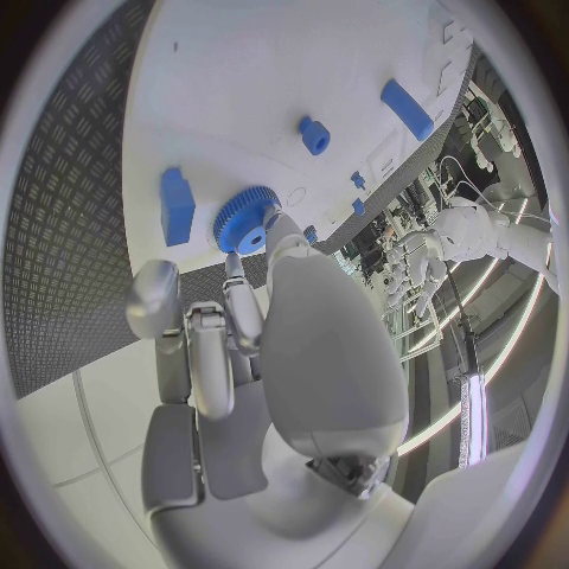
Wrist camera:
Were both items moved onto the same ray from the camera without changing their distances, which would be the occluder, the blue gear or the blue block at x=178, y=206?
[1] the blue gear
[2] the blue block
2

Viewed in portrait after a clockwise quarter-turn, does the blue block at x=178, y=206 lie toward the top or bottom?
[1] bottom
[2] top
2

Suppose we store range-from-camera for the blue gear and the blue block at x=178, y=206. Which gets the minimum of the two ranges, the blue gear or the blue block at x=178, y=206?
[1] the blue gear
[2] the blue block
2

